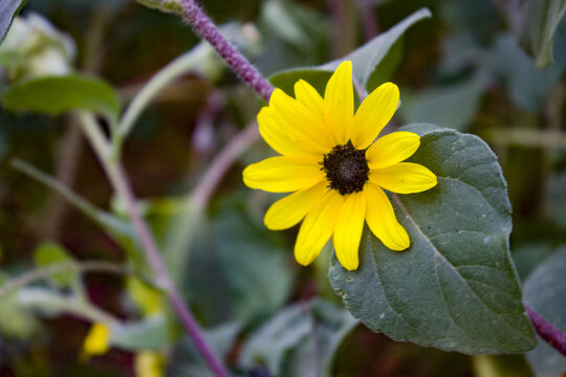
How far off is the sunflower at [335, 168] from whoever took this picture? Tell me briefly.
280 millimetres from the camera.
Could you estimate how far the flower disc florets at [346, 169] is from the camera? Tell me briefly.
The flower disc florets at [346, 169] sits about 281 millimetres away.
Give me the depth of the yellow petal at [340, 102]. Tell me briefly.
Its depth is about 269 millimetres.
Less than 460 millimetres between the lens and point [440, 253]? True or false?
True
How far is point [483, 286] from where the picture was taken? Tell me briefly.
Roughly 259 millimetres.
